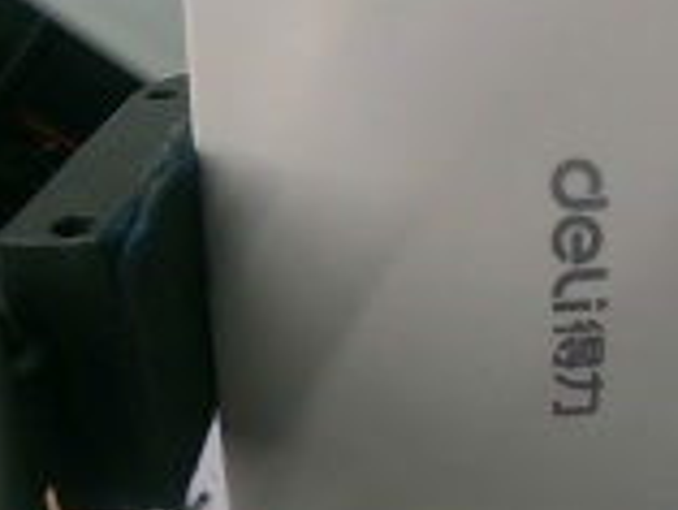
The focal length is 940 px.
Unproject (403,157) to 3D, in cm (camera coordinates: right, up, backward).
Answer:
(0.6, 0.9, -8.8)

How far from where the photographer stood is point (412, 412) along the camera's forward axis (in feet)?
0.307

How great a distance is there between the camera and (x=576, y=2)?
8.3cm

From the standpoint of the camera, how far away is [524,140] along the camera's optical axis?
0.086m

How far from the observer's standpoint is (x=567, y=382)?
3.58 inches

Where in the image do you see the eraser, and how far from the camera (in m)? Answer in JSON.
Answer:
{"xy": [529, 196], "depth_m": 0.087}

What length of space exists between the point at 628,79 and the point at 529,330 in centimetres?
2.6

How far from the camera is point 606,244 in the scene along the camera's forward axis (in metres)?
0.087

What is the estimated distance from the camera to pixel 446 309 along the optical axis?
0.297 feet

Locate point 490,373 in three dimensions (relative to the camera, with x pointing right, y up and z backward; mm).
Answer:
(15, -12, -92)

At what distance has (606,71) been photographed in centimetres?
8.4

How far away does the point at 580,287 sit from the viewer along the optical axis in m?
0.088

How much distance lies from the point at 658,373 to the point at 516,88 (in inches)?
1.24
